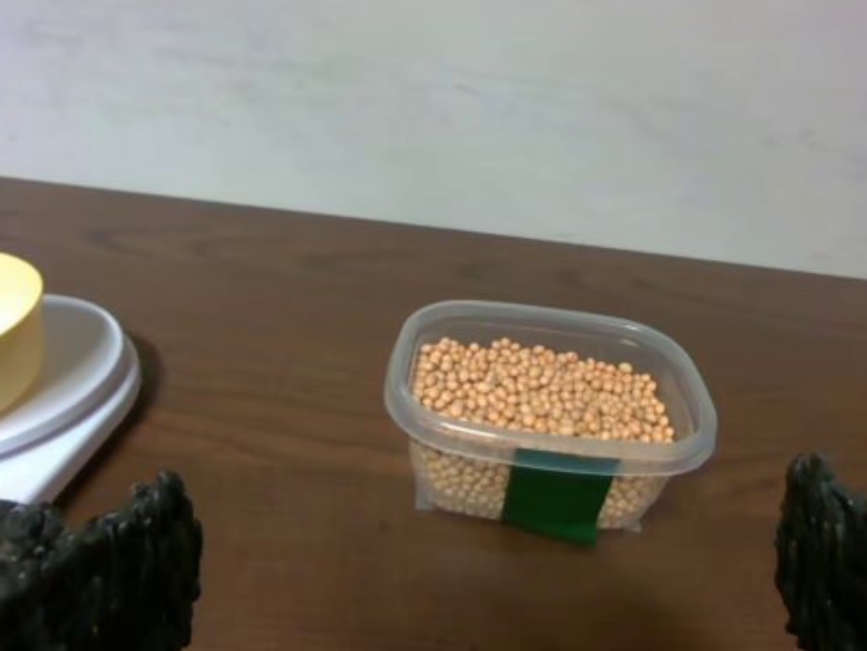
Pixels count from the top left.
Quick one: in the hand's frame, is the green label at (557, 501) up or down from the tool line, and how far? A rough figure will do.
down: 12 cm
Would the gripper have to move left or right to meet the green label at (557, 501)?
right
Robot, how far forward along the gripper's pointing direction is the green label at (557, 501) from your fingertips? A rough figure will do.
15 cm
